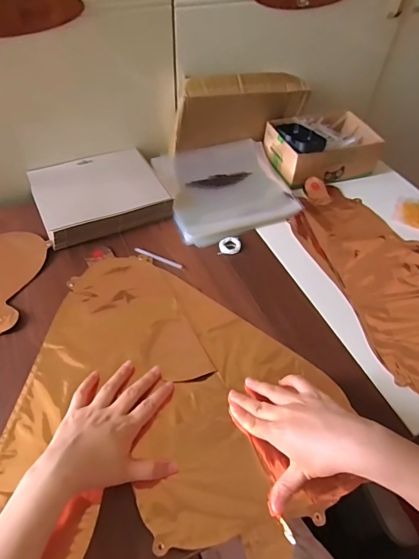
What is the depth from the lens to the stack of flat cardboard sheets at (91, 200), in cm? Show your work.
Edge pixels: (39, 213), (159, 180)
Actual size across the line of sight ≈ 20.9 cm
Size in the image = √((159 − 39)² + (213 − 180)²) = 124 px
Focal length ≈ 380 px
Distance from the camera = focal length × actual size / size in the image = 380 × 20.9 / 124 = 64.0 cm
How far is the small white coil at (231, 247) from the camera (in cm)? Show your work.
Edge pixels: (218, 246), (241, 246)
Actual size across the line of sight ≈ 3.7 cm
Size in the image = 241 − 218 = 23 px
Distance from the camera = focal length × actual size / size in the image = 380 × 3.7 / 23 = 61.1 cm
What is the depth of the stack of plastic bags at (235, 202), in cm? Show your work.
Edge pixels: (175, 222), (286, 184)
Actual size across the line of sight ≈ 21.0 cm
Size in the image = √((286 − 175)² + (222 − 184)²) = 117 px
Distance from the camera = focal length × actual size / size in the image = 380 × 21.0 / 117 = 68.2 cm
